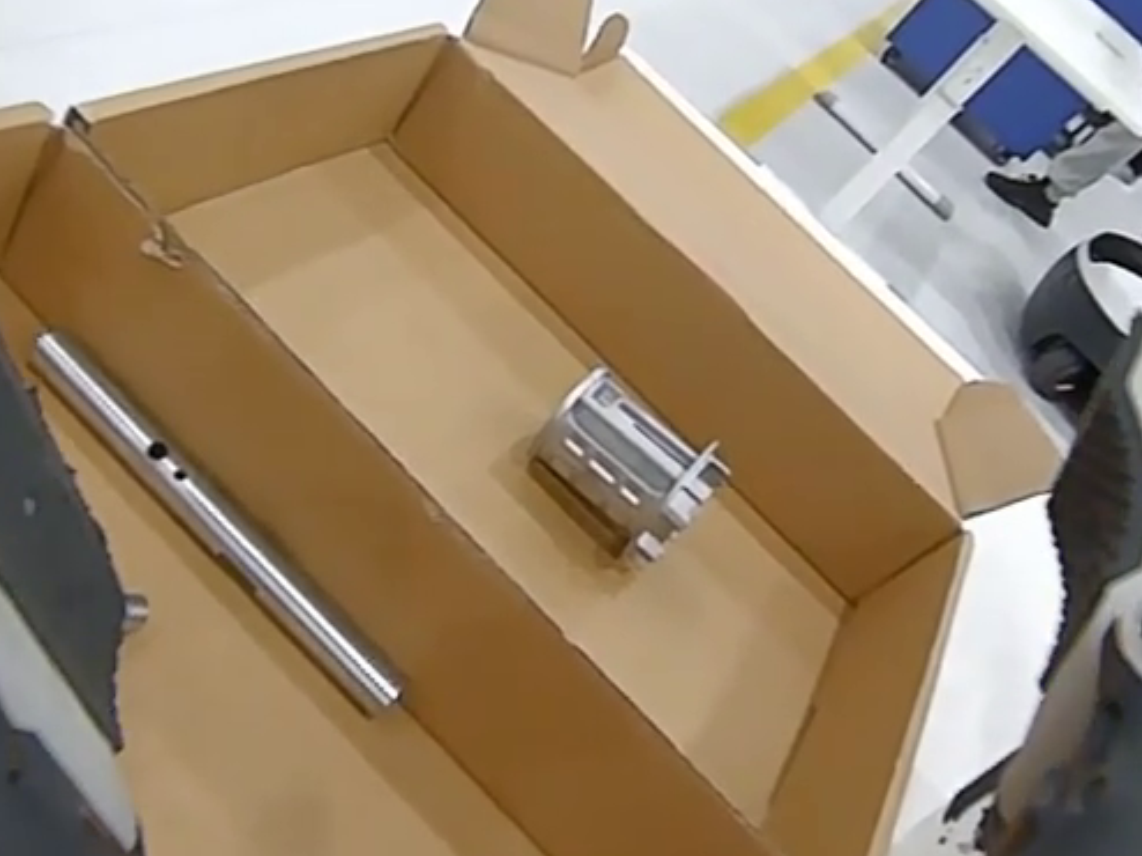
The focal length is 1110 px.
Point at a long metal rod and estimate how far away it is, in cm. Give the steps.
Position in the image: (68, 371)
Opposite edges: (37, 340), (391, 705)
Size in the image = √((391 − 37)² + (705 − 340)²) = 508 px
Physical size ≈ 15.1 cm
Depth = focal length × physical size / size in the image = 1110 × 15.1 / 508 = 33.0 cm
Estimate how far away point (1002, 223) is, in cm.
314.4
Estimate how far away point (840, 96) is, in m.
3.095
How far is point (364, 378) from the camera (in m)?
0.414
